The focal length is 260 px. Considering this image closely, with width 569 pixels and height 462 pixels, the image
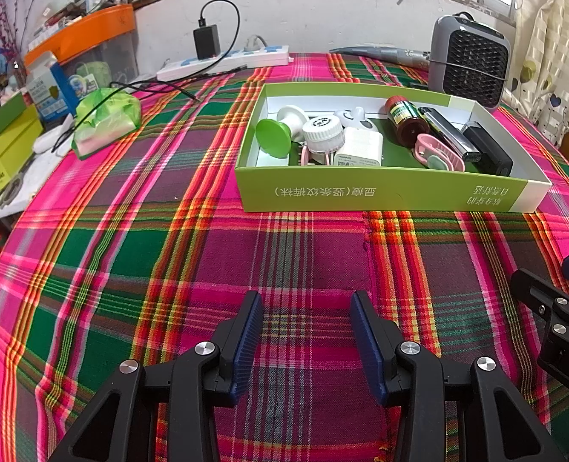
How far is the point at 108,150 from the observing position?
0.829 ft

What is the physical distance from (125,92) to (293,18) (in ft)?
1.422

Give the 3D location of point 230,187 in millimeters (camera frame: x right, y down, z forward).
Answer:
(-39, -31, 184)

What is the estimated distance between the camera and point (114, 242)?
0.161 meters

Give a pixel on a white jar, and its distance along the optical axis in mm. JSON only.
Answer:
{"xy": [323, 133], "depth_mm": 159}

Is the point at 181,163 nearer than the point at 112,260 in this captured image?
No

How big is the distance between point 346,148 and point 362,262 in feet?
0.265

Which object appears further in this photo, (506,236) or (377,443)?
(506,236)

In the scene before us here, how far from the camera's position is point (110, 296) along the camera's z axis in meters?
0.133

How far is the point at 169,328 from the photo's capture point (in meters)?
0.120

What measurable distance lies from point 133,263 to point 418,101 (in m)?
0.294

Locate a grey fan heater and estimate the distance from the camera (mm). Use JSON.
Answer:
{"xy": [469, 61], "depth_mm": 213}

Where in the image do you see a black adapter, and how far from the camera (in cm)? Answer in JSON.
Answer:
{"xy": [207, 41], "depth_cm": 37.1}

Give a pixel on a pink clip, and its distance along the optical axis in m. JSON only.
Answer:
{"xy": [438, 152], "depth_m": 0.169}

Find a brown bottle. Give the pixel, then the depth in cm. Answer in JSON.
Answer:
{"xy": [406, 118], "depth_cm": 18.5}

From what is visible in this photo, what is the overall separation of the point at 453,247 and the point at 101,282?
0.227 metres

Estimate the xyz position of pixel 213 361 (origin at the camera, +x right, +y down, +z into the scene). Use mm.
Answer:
(-24, 42, 76)

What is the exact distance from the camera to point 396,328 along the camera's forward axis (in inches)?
3.40

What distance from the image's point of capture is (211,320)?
4.83 inches

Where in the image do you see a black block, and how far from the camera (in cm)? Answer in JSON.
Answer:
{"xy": [489, 148], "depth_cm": 16.1}

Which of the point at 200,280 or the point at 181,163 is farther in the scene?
the point at 181,163

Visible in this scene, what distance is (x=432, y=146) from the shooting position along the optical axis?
7.10 inches

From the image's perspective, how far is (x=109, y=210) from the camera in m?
0.184
